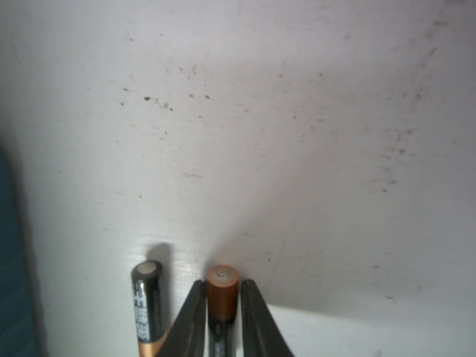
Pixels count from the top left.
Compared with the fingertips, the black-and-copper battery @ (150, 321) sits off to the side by 3.2 centimeters to the left.
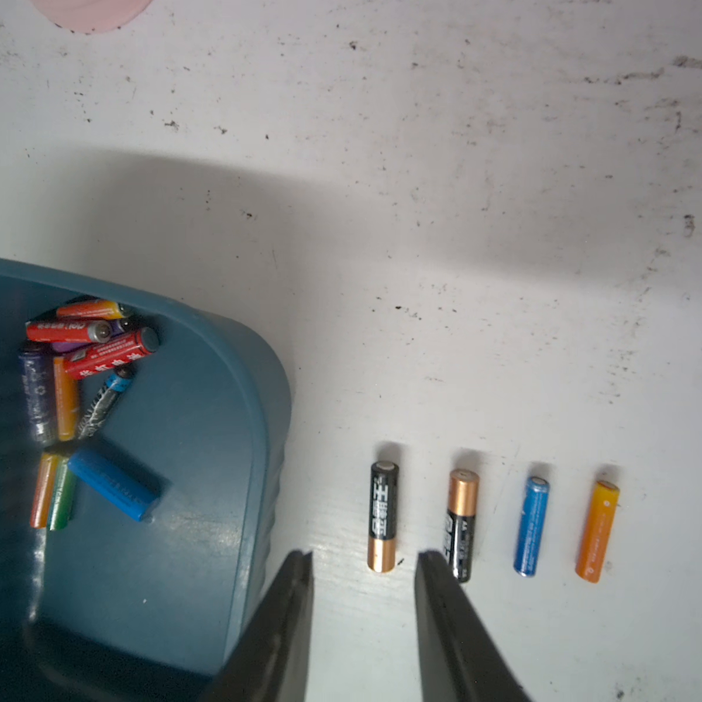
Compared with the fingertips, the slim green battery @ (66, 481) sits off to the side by 16.1 centimeters to the left.
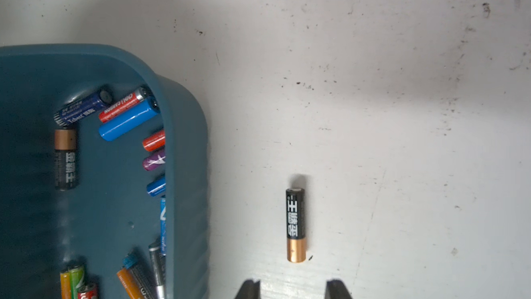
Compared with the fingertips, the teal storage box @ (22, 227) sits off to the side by 20.8 centimeters to the left.
